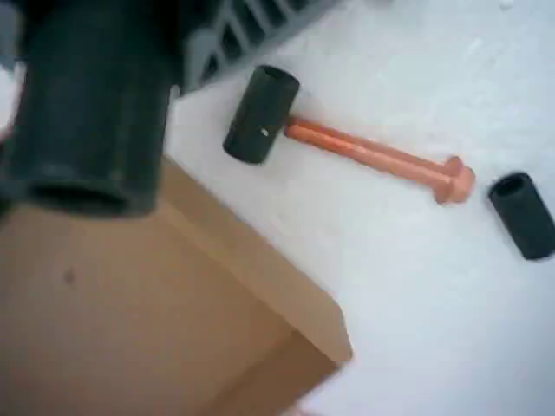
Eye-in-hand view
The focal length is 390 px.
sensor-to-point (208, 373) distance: 26.5 centimetres
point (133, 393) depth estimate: 26.8 centimetres
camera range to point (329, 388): 26.4 centimetres
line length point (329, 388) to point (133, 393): 13.3 centimetres
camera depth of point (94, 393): 26.8 centimetres
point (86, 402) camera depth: 26.9 centimetres
